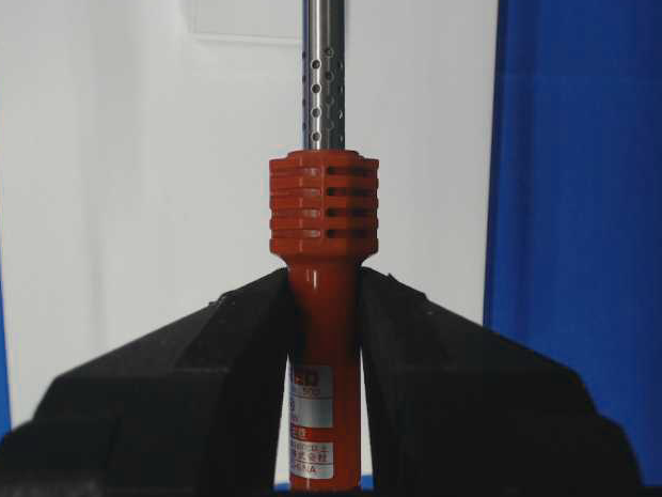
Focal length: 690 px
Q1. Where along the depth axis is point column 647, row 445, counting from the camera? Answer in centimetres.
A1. 38.9 cm.

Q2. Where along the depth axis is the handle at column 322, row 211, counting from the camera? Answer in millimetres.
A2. 145 mm.

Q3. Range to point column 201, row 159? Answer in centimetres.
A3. 30.7 cm.

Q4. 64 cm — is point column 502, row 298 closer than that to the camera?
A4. Yes.

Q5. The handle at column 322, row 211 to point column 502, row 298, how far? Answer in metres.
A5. 0.233 m.

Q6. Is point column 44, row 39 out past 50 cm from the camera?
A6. No.

